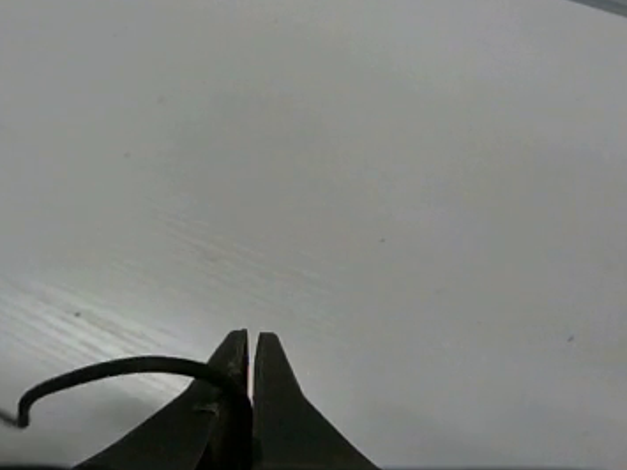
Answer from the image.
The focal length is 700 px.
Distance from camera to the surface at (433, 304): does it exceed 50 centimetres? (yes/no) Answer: no
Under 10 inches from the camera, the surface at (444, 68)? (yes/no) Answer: no
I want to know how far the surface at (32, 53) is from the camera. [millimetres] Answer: about 412 millimetres
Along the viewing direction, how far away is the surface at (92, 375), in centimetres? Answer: about 35.6 centimetres
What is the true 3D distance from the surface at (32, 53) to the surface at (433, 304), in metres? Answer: about 0.277 metres
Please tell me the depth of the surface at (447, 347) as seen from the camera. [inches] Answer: about 13.7 inches
